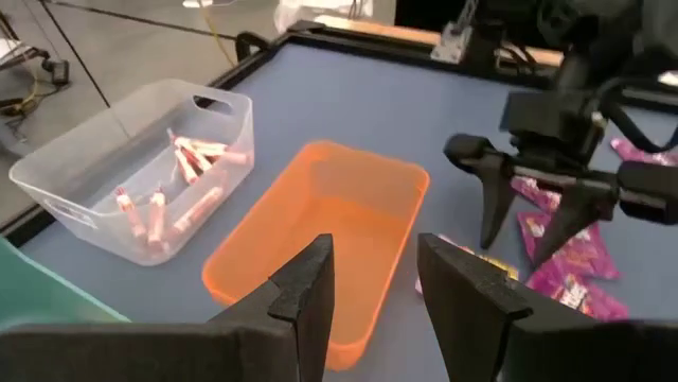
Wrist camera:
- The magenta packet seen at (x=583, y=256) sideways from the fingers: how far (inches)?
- right by 8.8 inches
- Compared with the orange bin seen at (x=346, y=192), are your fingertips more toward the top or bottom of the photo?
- bottom
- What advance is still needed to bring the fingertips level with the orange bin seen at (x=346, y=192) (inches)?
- 9.9 inches
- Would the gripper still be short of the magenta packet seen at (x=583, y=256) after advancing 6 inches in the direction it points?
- yes
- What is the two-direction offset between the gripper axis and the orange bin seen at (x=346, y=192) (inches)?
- left by 0.2 inches and down by 2.7 inches
